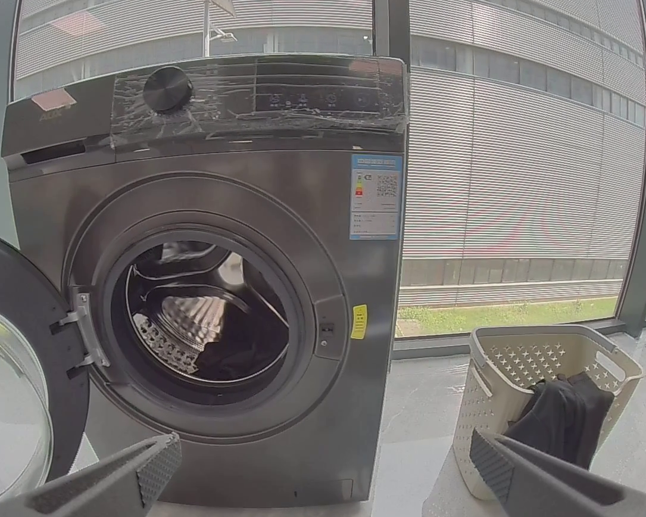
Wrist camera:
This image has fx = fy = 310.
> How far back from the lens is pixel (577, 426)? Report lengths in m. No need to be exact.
0.41
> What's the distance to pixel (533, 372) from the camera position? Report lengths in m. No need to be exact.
0.70
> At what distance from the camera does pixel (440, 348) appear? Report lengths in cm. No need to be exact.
118
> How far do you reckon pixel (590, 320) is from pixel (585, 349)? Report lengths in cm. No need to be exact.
99
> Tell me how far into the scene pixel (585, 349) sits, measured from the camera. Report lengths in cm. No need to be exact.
65
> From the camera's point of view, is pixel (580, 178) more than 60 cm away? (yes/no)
Yes.
